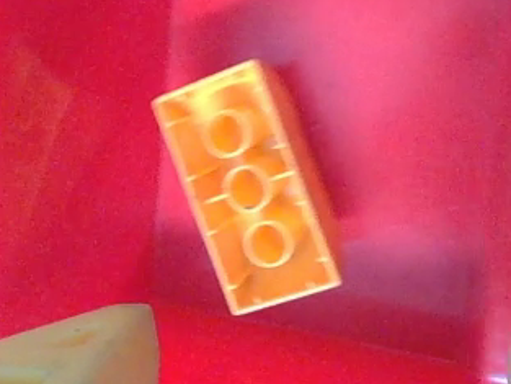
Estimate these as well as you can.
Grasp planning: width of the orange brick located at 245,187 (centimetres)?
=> Approximately 3.5 cm
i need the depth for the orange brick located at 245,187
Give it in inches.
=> Approximately 7.0 in
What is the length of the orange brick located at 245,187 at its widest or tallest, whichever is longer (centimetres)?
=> Approximately 6.4 cm
